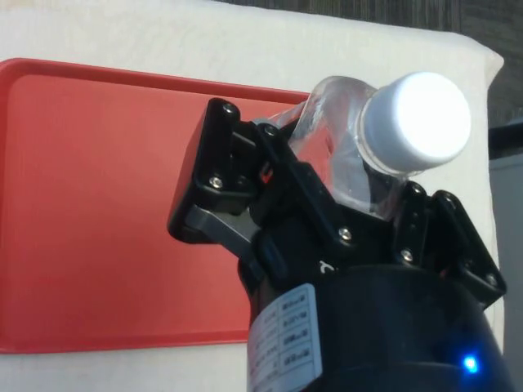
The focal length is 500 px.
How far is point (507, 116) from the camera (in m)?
1.584
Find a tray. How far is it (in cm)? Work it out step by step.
Location: (96, 278)
Edge pixels: (153, 75), (153, 346)
Apparent size = 346 - 75 = 271 px
Actual size ≈ 26.1 cm
Distance from the camera = focal length * actual size / apparent size = 500 * 26.1 / 271 = 48.2 cm
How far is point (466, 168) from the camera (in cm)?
60.8
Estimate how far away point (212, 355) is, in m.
0.492
